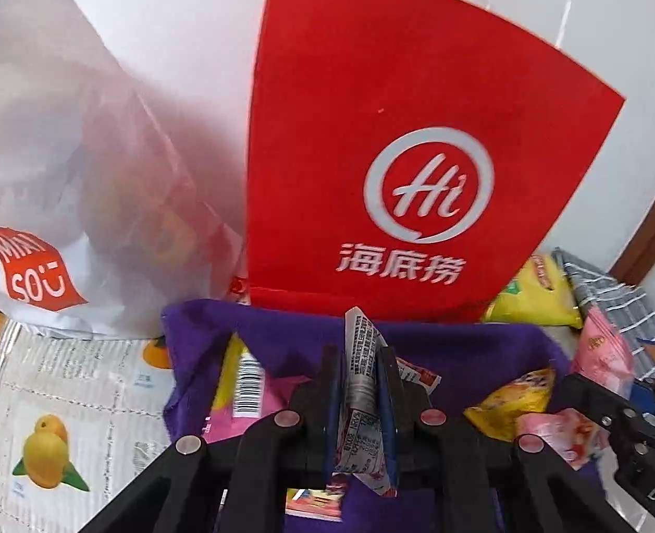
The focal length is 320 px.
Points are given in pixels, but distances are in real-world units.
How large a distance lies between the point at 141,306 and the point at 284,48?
0.186 m

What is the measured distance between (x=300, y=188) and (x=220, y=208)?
16.6 cm

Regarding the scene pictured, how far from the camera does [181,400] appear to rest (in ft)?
0.594

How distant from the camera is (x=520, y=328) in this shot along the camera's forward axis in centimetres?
27.7

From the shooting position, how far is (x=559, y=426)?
172mm

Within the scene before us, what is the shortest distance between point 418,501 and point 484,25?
11.77 inches

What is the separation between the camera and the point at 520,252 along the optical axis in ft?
0.727

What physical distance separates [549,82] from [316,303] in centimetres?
22.9

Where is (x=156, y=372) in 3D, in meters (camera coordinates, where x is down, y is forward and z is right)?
(0.083, 0.222, -0.140)

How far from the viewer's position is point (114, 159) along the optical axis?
144 mm

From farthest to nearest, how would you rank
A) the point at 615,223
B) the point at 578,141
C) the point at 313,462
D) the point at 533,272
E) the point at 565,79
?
1. the point at 615,223
2. the point at 533,272
3. the point at 578,141
4. the point at 565,79
5. the point at 313,462

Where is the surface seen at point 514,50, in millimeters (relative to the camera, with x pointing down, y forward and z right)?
(-116, 119, 94)

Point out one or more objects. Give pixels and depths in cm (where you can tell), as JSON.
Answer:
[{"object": "tall red paper bag", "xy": [405, 142], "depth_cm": 16.4}, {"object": "silver snack packet", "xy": [361, 382], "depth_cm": 10.6}, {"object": "white plastic shopping bag", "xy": [50, 172]}, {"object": "purple towel", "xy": [457, 345], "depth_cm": 27.0}, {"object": "white fruit-print cover", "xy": [50, 407]}]

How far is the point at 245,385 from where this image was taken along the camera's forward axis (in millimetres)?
164

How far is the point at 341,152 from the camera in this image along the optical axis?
0.169m

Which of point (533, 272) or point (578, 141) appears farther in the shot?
point (533, 272)

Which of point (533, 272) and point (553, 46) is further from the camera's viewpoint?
point (533, 272)

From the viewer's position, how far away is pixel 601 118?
5.25 inches
